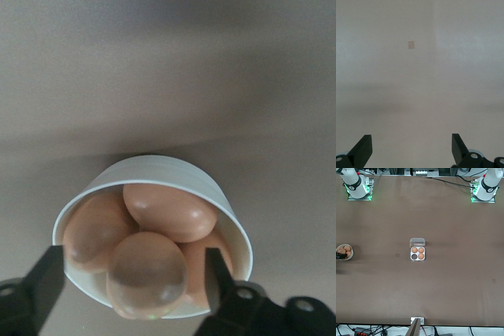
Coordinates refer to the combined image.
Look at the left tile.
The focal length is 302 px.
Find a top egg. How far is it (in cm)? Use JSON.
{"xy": [146, 274], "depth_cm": 14.8}
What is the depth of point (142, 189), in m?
0.163
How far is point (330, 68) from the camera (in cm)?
15.8
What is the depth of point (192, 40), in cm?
15.8
